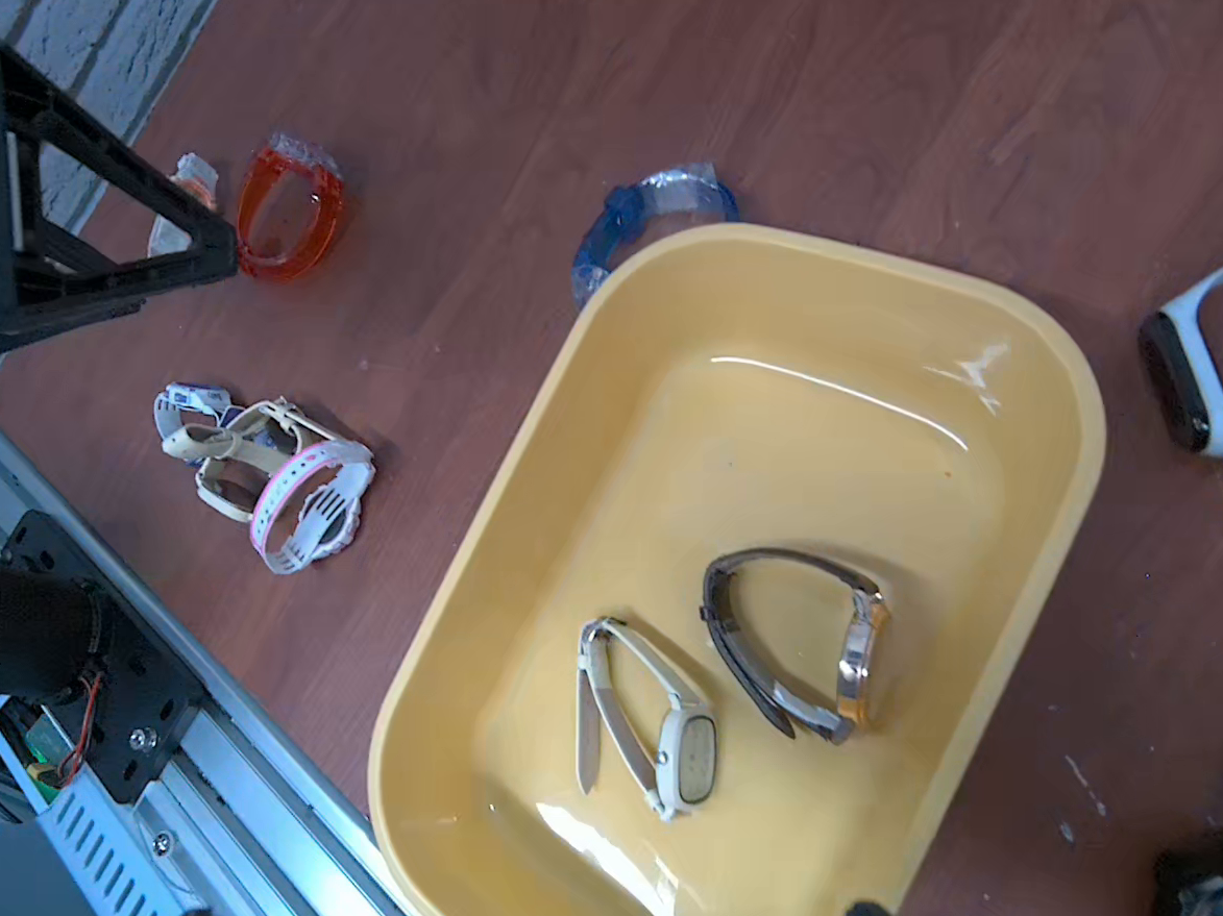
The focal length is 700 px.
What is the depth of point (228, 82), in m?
0.474
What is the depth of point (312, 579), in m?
0.353
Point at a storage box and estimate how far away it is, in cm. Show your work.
Location: (1061, 502)
Edge pixels: (470, 523), (967, 767)
Size in pixels = sqrt((967 - 470)**2 + (767 - 523)**2) = 554 px
Actual size ~ 16.5 cm
Depth = focal length * actual size / size in pixels = 700 * 16.5 / 554 = 20.8 cm
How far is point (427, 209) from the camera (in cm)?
38.2
